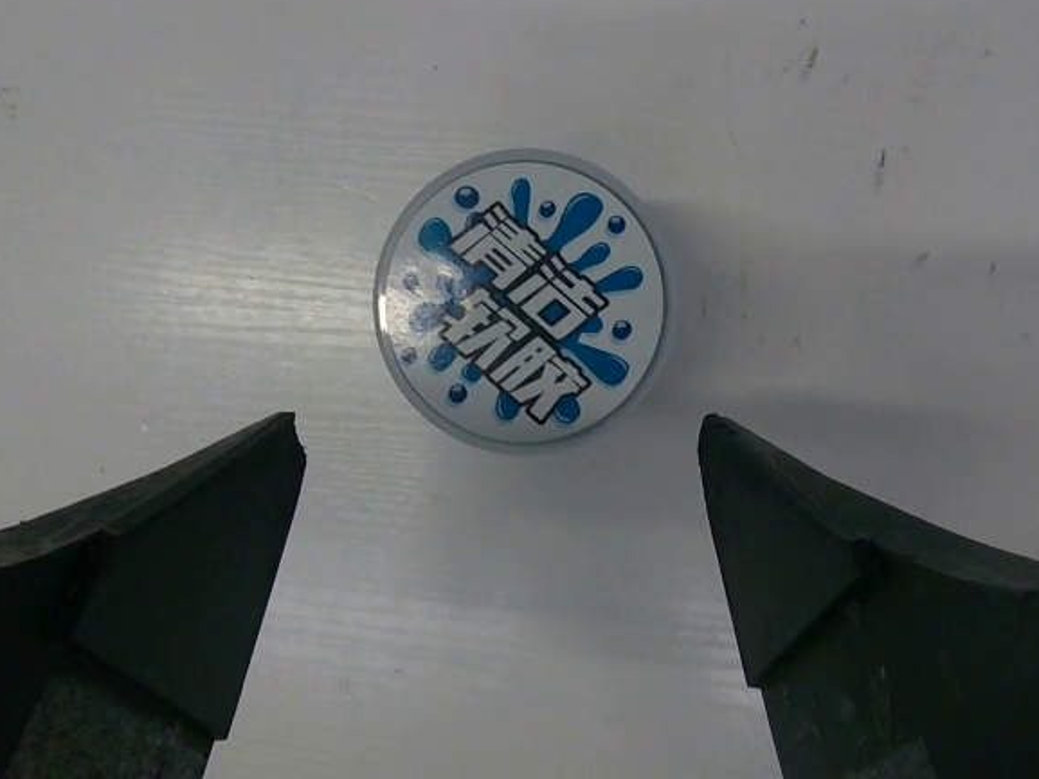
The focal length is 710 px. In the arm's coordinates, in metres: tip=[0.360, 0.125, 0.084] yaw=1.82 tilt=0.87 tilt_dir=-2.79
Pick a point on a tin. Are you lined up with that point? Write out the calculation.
Tin: pixel (521, 299)
Going straight down, the gripper lands at: (497, 432)
Offset right in the picture: about 0.005 m
Offset up in the picture: about 0.028 m
Picture right, in the arm's axes = (cos(yaw), sin(yaw)) = (cos(1.82), sin(1.82)) = (-0.247, 0.969)
Picture up, in the arm's axes = (-sin(yaw), cos(yaw)) = (-0.969, -0.247)
Move = offset right * picture right + offset up * picture up = 0.005 * (-0.247, 0.969) + 0.028 * (-0.969, -0.247) = (-0.028, -0.002) m
New position = tip + move = (0.360, 0.125) + (-0.028, -0.002) = (0.332, 0.123) m
Length of the move = sqrt((-0.028)^2 + (-0.002)^2) = 0.028 m
Lined up (within 0.02 m)? 0.028 >= 0.02, so no
